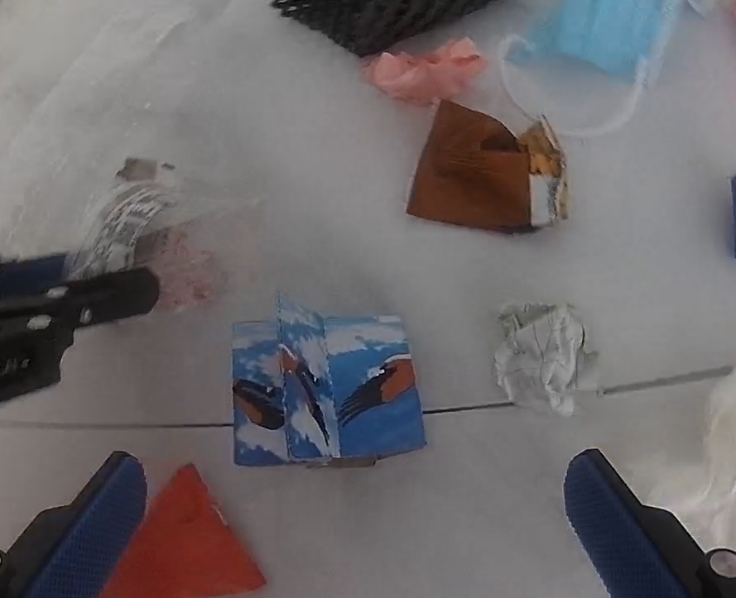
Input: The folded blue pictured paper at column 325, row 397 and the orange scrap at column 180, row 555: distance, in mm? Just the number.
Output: 89
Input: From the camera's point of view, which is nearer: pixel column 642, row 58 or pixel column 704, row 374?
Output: pixel column 704, row 374
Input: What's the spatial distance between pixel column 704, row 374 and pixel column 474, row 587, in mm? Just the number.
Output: 118
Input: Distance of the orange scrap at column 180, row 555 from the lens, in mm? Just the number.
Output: 170
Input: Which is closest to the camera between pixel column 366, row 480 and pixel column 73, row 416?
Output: pixel column 366, row 480
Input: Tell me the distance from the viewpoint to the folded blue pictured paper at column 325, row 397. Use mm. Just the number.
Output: 162
